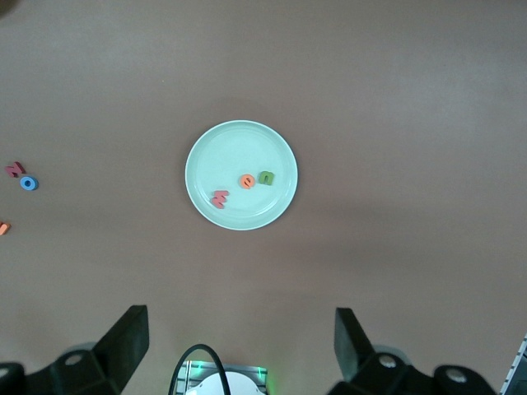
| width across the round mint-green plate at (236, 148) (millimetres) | 198 |
